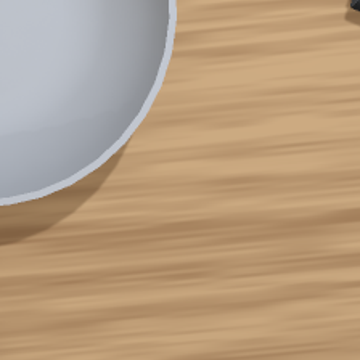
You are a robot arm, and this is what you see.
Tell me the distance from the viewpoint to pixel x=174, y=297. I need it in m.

0.46 m

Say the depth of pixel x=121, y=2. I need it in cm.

43 cm

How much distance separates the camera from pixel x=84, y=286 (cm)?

46 cm

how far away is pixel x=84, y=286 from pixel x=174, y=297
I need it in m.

0.04 m

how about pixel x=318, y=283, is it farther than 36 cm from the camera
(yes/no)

Yes

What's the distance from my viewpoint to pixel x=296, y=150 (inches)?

18 in

